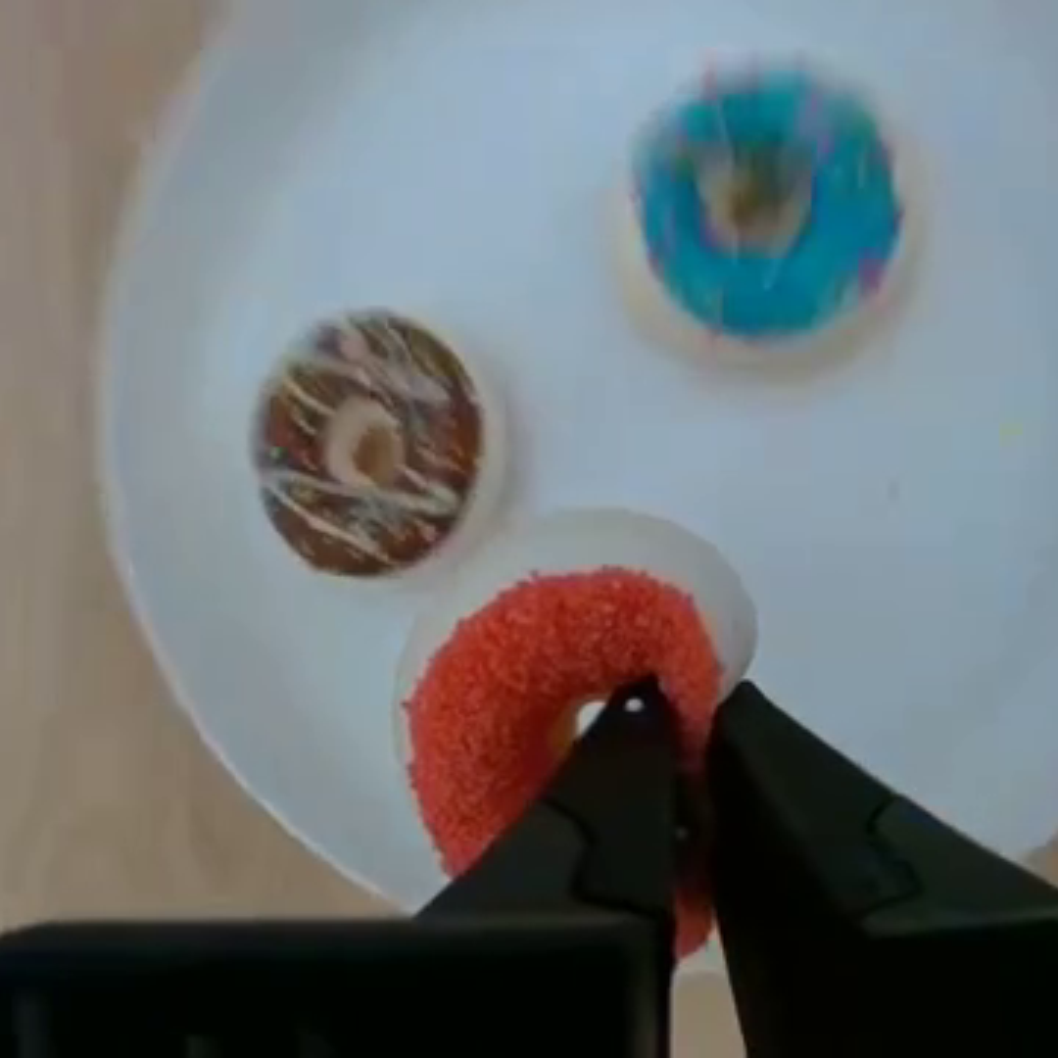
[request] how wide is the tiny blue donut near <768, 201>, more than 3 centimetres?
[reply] Yes.
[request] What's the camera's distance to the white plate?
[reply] 16 centimetres.
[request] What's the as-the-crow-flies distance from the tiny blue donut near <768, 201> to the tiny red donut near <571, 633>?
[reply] 9 centimetres.
